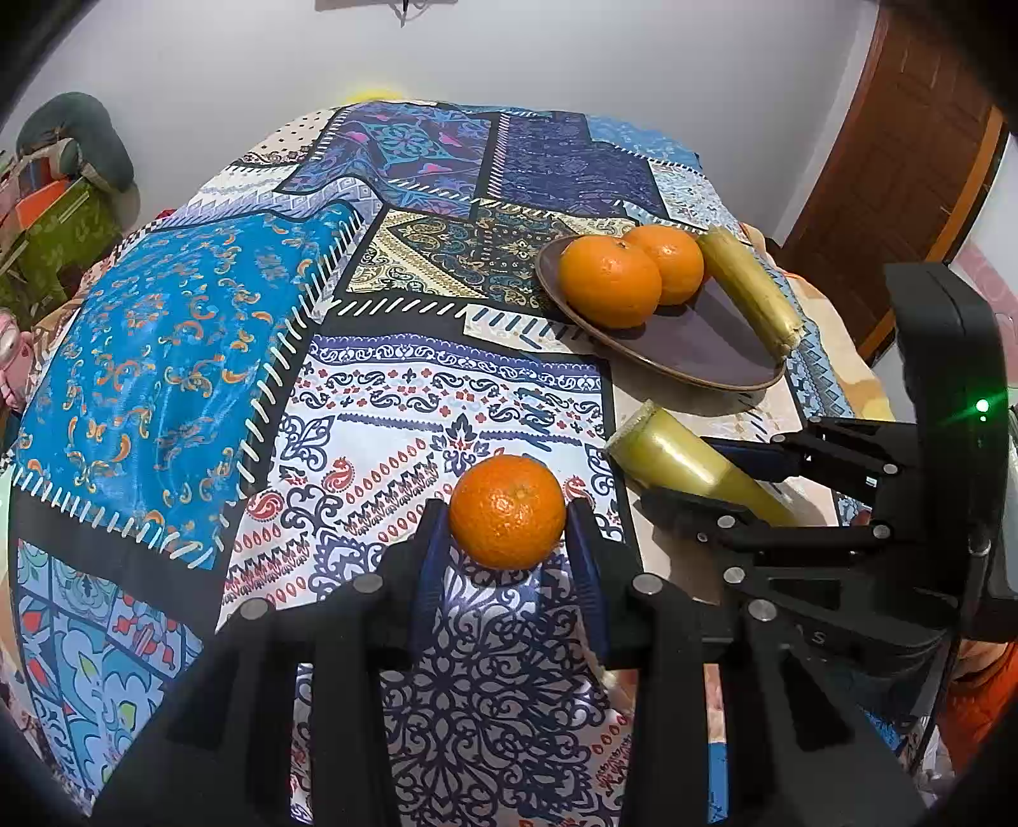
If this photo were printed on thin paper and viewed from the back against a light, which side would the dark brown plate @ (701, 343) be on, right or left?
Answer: left
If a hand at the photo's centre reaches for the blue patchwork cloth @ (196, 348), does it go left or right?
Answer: left
